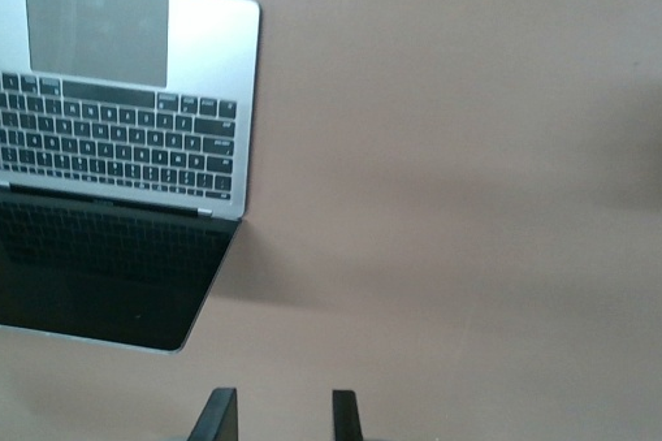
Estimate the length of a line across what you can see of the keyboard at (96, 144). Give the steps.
Physical span ≈ 9.9 cm
Edge pixels: (91, 182), (104, 86)
Span in the image = sqrt((104 - 91)^2 + (182 - 86)^2) = 97 px
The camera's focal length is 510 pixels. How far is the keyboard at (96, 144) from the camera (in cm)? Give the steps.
Depth = focal length * physical span / span in the image = 510 * 9.9 / 97 = 52.1 cm
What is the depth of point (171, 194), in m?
0.524
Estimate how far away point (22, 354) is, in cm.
61.4
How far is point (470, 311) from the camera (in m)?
0.559
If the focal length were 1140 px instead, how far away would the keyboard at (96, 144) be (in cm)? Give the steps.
Depth = focal length * physical span / span in the image = 1140 * 9.9 / 97 = 116.4 cm
